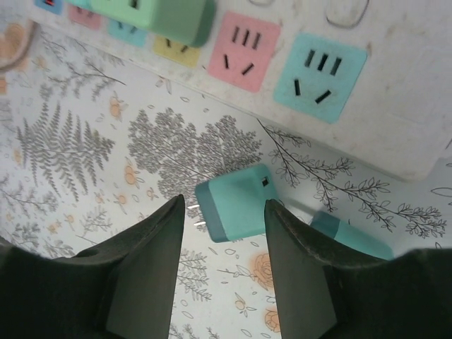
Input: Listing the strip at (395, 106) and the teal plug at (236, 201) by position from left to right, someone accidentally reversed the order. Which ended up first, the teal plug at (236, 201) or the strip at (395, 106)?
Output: the strip
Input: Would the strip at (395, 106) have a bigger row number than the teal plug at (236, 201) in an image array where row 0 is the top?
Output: no
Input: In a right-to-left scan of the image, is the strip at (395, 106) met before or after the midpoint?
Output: before
